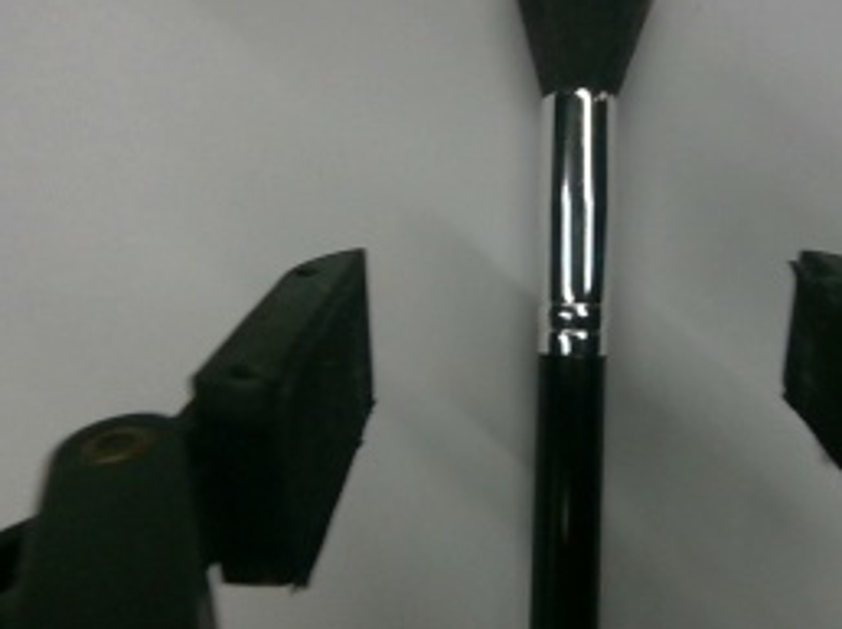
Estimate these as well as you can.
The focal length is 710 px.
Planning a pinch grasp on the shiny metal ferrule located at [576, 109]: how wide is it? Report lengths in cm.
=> 1.1 centimetres.
